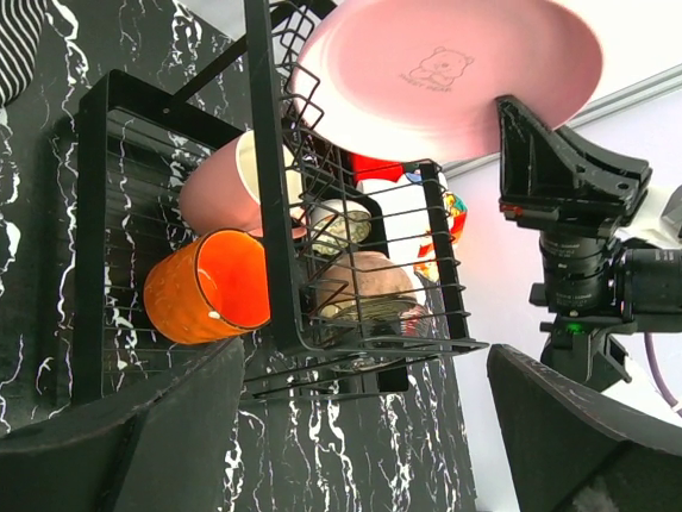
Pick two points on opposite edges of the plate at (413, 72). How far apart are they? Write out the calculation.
Actual size ≈ 19.5 cm
Opposite edges: (291, 81), (598, 81)
Size in pixels = 598 − 291 = 307 px
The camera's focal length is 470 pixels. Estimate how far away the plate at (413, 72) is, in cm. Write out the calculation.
Depth = focal length × actual size ÷ size in pixels = 470 × 19.5 ÷ 307 = 29.9 cm
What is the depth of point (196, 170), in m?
0.428
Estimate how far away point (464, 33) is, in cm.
28.8
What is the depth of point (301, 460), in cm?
53.9
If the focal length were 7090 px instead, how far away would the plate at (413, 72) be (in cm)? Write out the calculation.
Depth = focal length × actual size ÷ size in pixels = 7090 × 19.5 ÷ 307 = 450.3 cm
